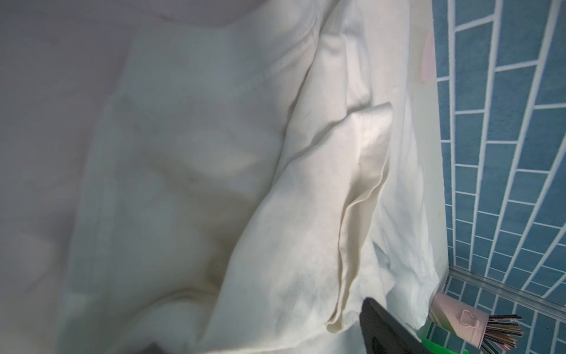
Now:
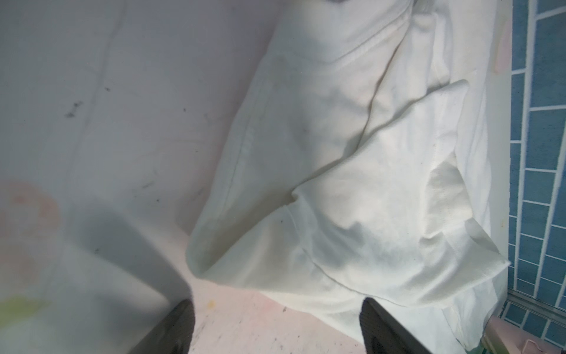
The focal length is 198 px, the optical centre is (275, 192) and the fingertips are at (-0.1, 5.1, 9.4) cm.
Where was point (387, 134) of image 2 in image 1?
[305, 162]
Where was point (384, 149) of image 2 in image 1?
[302, 178]
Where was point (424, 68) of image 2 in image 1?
[341, 90]
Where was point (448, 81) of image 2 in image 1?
[369, 101]
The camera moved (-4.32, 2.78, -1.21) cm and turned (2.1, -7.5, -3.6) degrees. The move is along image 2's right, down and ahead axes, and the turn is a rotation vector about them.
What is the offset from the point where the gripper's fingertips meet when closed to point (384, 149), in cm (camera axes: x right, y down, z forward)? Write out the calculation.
Same point in image 1: (302, 178)
Lens distortion: small
With the camera's turn undone = (302, 178) rotated by (-2.1, 7.5, 3.6) degrees = (330, 188)
Disparity in x = 330 - 384 = -54 px
Pixels from centre = 330 - 275 = 55 px
Depth = (focal length × move right - pixels from centre × move ahead) / disparity = (198 × (-4.32) - 55 × (-1.21)) / (-54) = (-855.36 - (-66.55)) / (-54) = -788.81 / (-54) = 14.6 cm
Right of the camera ≈ 8.1 cm
Down from the camera ≈ -3.0 cm
Offset = (right, down, depth) - fingertips = (8.1, -3.0, 14.6) - (-0.1, 5.1, 9.4) = (8.2, -8.1, 5.2) cm
Is that point where the fingertips would close? no
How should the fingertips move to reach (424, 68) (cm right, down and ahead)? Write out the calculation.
Same point in image 1: (341, 90)
Lens distortion: small
With the camera's turn undone = (341, 90) rotated by (-2.1, 7.5, 3.6) degrees = (376, 99)
Disparity in x = 376 - 424 = -48 px
Pixels from centre = 376 - 275 = 101 px
Depth = (focal length × move right - pixels from centre × move ahead) / disparity = (198 × (-4.32) - 101 × (-1.21)) / (-48) = (-855.36 - (-122.21)) / (-48) = -733.15 / (-48) = 15.3 cm
Right of the camera ≈ 11.5 cm
Down from the camera ≈ -9.0 cm
Offset = (right, down, depth) - fingertips = (11.5, -9.0, 15.3) - (-0.1, 5.1, 9.4) = (11.6, -14.1, 5.9) cm
Is that point where the fingertips would close? no
